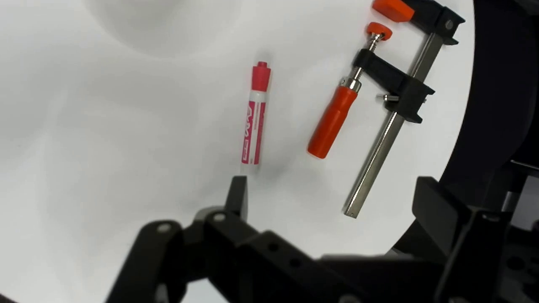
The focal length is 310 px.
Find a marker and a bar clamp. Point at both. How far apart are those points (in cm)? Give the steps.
Marker: at (254, 126), depth ≈ 32.0 cm
Bar clamp: at (406, 97), depth ≈ 34.9 cm
Difference in the image plane ≈ 17.3 cm
Depth difference = 34.9 - 32.0 = 2.9 cm
Distance = √(difference in the image plane² + depth difference²) = √(17.3² + 2.9²) = 17.5 cm
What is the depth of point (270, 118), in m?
0.33
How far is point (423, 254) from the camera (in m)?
1.29
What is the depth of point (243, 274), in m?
0.10
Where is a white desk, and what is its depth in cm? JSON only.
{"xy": [135, 168], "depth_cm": 30.6}
